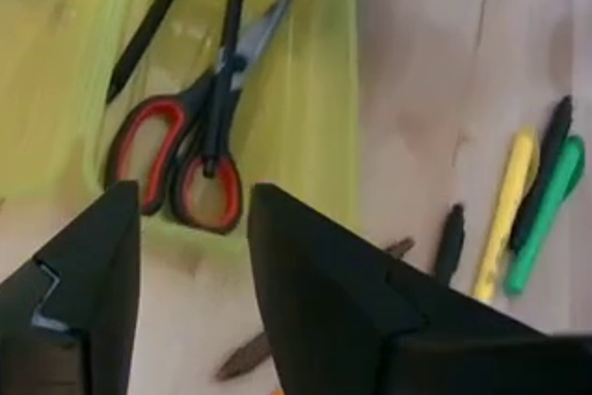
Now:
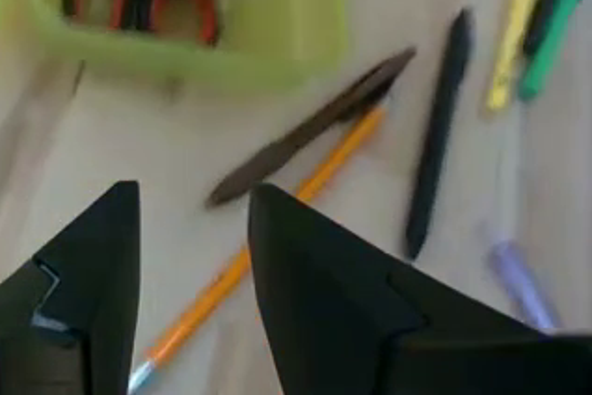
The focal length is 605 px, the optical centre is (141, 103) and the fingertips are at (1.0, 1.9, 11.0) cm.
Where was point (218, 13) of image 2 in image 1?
[241, 197]
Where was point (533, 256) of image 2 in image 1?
out of view
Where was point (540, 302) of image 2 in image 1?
out of view
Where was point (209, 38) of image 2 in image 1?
[231, 220]
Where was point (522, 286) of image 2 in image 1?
out of view
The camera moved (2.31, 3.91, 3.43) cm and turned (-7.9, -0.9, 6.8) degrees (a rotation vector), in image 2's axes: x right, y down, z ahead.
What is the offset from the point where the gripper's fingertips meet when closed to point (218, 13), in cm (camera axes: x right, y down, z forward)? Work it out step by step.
In image 1: (241, 197)
Lens distortion: small
With the camera's turn undone = (241, 197) rotated by (7.9, 0.9, -6.8) degrees = (255, 100)
Disparity in y = 100 - 13 = 87 px
Pixels from centre = 100 - 103 = -3 px
Depth = (focal length * move down - pixels from centre * move ahead) / disparity = (605 * 3.91 - (-3) * 3.43) / 87 = (2365.55 - (-10.29)) / 87 = 2375.84 / 87 = 27.3 cm
Right of the camera = (x - centre x) * depth / focal length = (218 - 141) * 27.3 / 605 = 3.5 cm
Down from the camera = (y - centre y) * depth / focal length = (13 - 103) * 27.3 / 605 = -4.1 cm
From the fingertips = (right, down, depth) - fingertips = (3.5, -4.1, 27.3) - (1.0, 1.9, 11.0) = (2.5, -6.0, 16.3) cm
Is that point where the fingertips would close? no
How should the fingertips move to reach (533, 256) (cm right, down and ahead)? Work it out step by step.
In image 1: out of view, so can't triangulate
Depth by eye: about 29.1 cm
Right of the camera: about 19.1 cm
Down from the camera: about 7.4 cm
From the fingertips = (right, down, depth) - fingertips = (19.1, 7.4, 29.1) - (1.0, 1.9, 11.0) = (18.1, 5.5, 18.1) cm
Is that point where the fingertips would close? no
